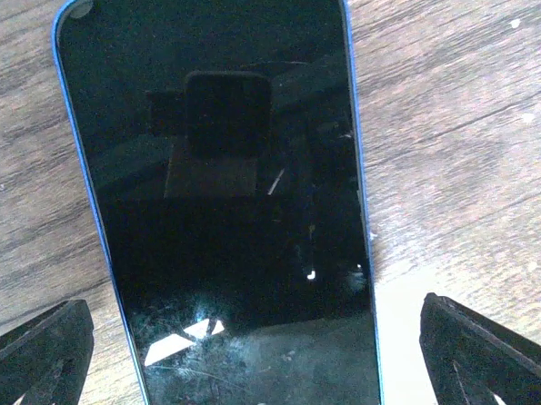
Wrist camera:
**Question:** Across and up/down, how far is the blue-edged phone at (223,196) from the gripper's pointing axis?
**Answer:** 8 millimeters to the left, then 31 millimeters up

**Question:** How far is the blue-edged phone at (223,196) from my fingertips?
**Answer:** 34 millimeters

